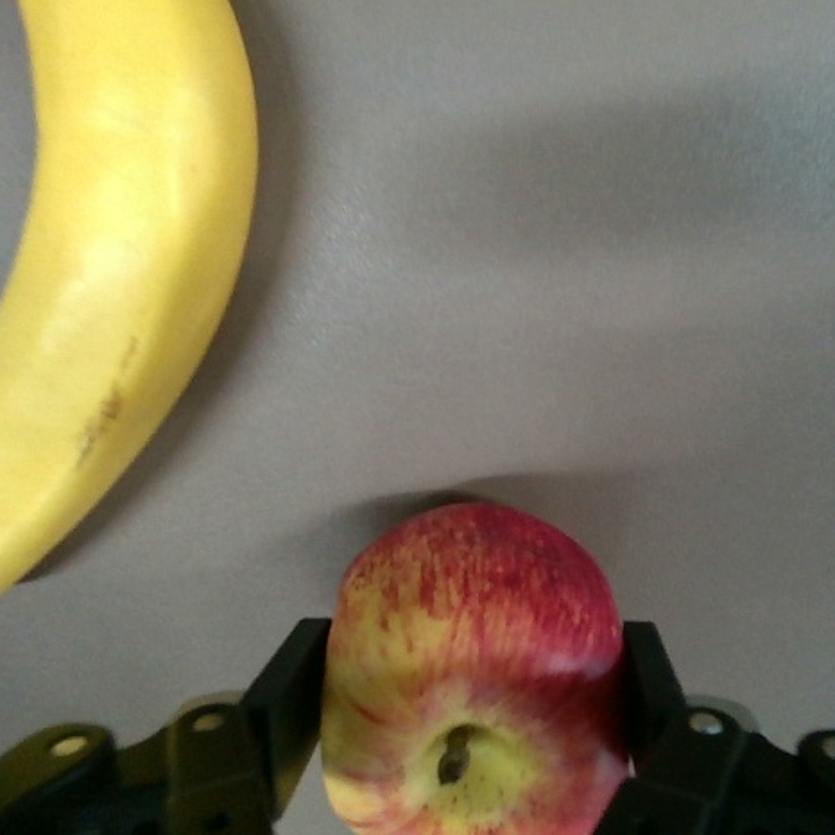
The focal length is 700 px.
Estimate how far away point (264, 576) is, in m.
0.19
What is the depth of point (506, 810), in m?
0.13
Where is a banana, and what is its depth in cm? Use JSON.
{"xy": [129, 253], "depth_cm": 12.9}
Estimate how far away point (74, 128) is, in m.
0.12
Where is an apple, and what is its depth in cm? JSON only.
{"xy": [475, 717], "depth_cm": 12.7}
